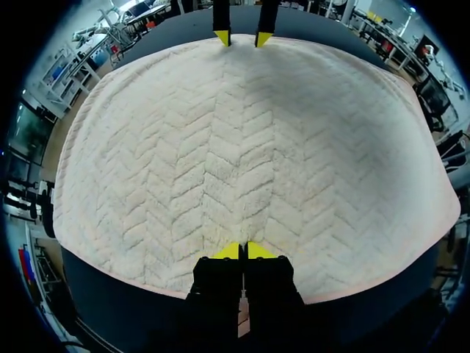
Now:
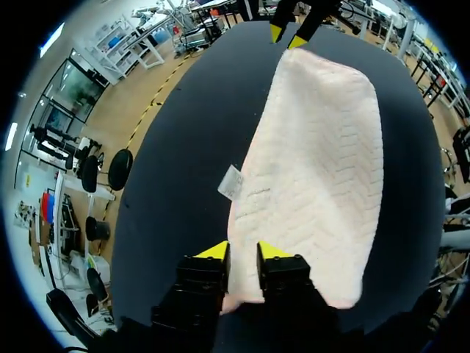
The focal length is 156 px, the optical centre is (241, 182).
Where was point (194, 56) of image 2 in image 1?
hidden
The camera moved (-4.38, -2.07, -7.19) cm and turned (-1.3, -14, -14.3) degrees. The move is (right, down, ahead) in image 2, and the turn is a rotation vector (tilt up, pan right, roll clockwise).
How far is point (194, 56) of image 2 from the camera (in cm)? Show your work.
Match in image 1: hidden, so can't triangulate
Estimated depth ≈ 155.3 cm
